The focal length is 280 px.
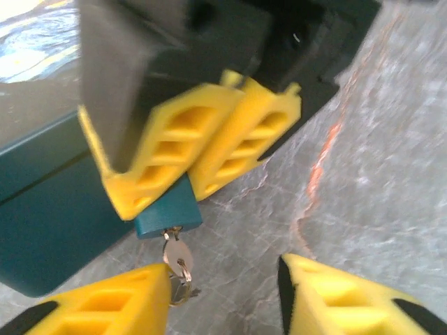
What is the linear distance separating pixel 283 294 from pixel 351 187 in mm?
90

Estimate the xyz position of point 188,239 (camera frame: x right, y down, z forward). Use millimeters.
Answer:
(-19, 43, 167)

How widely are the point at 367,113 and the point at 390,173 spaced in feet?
0.144

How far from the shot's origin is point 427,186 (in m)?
0.143

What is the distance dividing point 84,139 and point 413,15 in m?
0.241

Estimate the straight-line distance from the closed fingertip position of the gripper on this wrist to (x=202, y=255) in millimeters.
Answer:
69

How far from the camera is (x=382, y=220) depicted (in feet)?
0.463

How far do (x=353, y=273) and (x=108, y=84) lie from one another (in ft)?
0.445

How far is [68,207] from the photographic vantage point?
0.355 ft

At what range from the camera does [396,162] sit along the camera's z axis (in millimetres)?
154

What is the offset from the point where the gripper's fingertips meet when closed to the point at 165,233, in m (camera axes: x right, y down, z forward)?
(-0.021, -0.010, 0.008)

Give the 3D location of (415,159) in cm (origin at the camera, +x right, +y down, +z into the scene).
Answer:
(10.8, -0.5, 15.1)

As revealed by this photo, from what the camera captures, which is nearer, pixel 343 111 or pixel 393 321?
pixel 393 321

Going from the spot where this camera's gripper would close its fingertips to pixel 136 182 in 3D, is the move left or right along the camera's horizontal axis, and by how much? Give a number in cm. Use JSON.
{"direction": "left", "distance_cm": 2.5}

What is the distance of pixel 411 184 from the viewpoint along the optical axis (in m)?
0.145

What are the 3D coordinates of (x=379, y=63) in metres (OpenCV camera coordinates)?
(0.111, -0.073, 0.190)

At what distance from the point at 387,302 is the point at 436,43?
0.655 feet

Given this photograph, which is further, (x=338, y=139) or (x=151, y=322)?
(x=338, y=139)

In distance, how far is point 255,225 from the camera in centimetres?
16.0

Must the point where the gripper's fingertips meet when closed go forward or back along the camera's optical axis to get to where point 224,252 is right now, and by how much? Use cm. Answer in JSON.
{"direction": "forward", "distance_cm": 6.3}

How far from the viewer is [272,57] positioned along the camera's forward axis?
0.066 meters

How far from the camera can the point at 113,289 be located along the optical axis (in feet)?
0.236

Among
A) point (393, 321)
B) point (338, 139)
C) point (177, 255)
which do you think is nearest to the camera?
point (393, 321)

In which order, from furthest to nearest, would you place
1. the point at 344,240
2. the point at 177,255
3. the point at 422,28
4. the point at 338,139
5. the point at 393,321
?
the point at 422,28 → the point at 338,139 → the point at 344,240 → the point at 177,255 → the point at 393,321

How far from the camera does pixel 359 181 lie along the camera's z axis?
15.4cm
